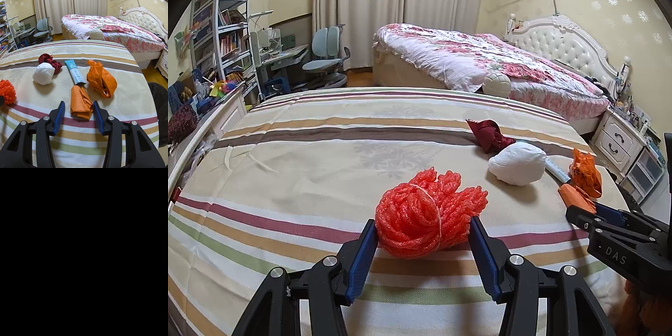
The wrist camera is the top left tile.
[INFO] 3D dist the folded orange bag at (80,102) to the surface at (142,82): 164 mm
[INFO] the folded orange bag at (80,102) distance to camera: 112 mm
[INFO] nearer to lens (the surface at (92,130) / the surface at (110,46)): the surface at (92,130)
